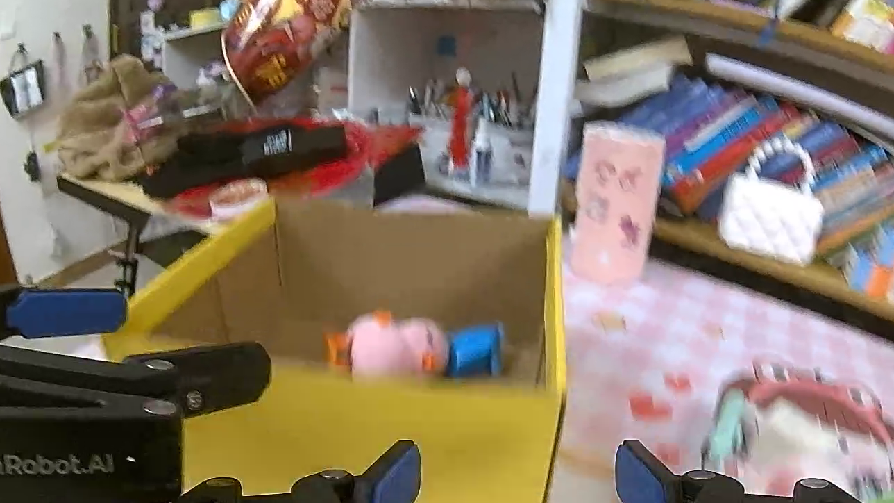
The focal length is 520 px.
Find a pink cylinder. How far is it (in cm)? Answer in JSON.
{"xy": [623, 161], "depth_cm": 49.2}
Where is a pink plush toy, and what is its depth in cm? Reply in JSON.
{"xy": [377, 346], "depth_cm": 34.5}
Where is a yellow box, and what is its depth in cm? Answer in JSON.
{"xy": [291, 271], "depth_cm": 41.0}
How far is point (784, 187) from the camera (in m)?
0.550
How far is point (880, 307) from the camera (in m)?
0.520
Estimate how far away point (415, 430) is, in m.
0.214
